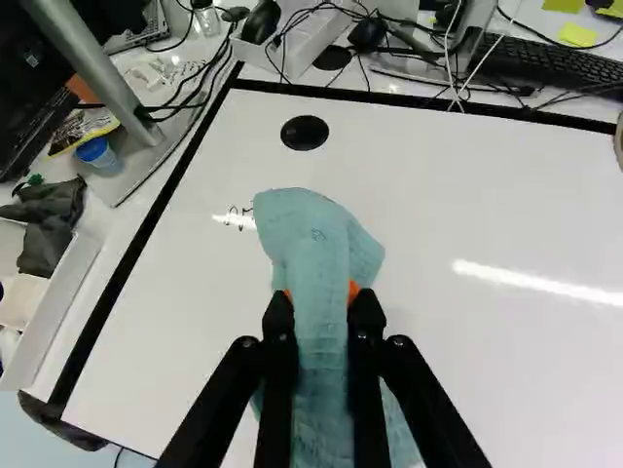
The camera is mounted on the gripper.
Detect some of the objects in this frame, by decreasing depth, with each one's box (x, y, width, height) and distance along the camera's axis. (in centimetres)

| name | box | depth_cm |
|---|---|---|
| black round disc | [312, 45, 39, 26] | 49.9 |
| black computer mouse | [348, 17, 39, 37] | 48.7 |
| black computer mouse | [240, 0, 41, 45] | 46.7 |
| white box | [232, 0, 121, 79] | 45.8 |
| blue plastic cup | [75, 136, 46, 37] | 44.5 |
| black round disc | [280, 115, 49, 36] | 43.0 |
| black keyboard | [469, 33, 154, 68] | 42.3 |

